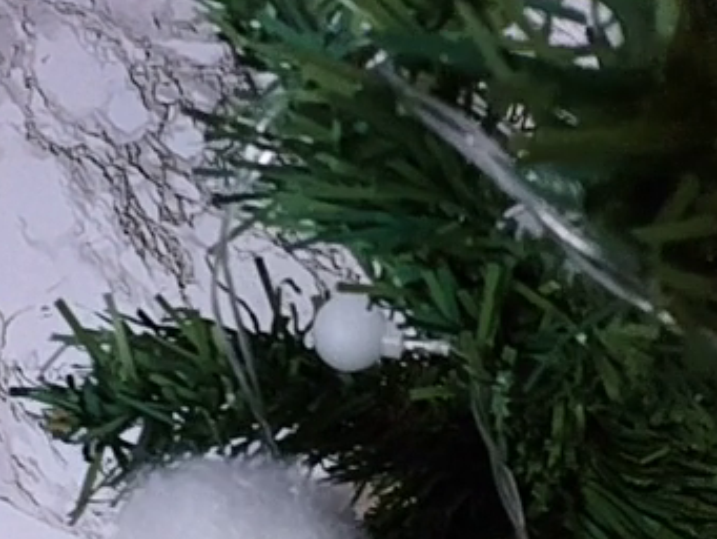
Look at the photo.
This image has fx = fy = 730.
Say the depth of the surface at (209, 217).
=> Estimated at 39.8 centimeters.
Compared with the surface at (15, 468), is the surface at (120, 260) closer to the camera?
=> No
Guess how far the surface at (11, 173) is from the lens.
=> 39.7 centimeters.
